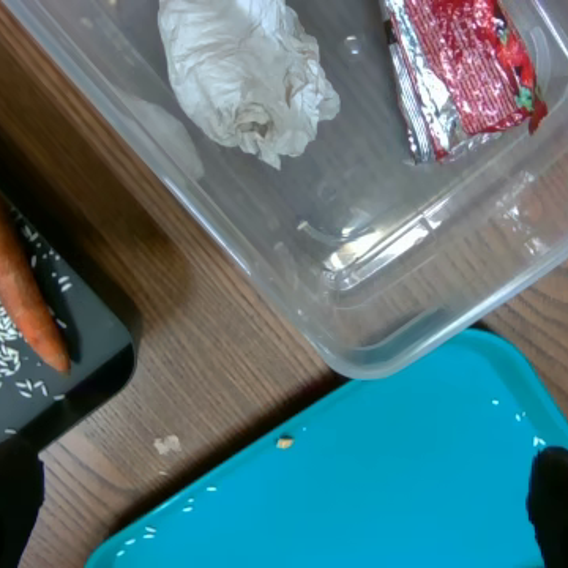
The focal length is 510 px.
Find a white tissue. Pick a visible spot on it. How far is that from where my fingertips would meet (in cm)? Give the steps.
Where the fingertips would meet: at (283, 467), depth ≈ 9.5 cm
White tissue: at (256, 93), depth ≈ 21.0 cm
Forward = object depth - fingertip depth = 21.0 - 9.5 = 11.5 cm
Right of the fingertips ≈ -1.2 cm
Down from the fingertips ≈ -11.3 cm
Straight-line distance = √(forward² + right² + down²) = √(11.5² + (-1.2)² + (-11.3)²) = 16.2 cm
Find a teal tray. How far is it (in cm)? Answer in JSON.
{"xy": [392, 489], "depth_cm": 31.0}
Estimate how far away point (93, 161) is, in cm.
25.8
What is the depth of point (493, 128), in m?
0.228
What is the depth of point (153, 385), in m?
0.292
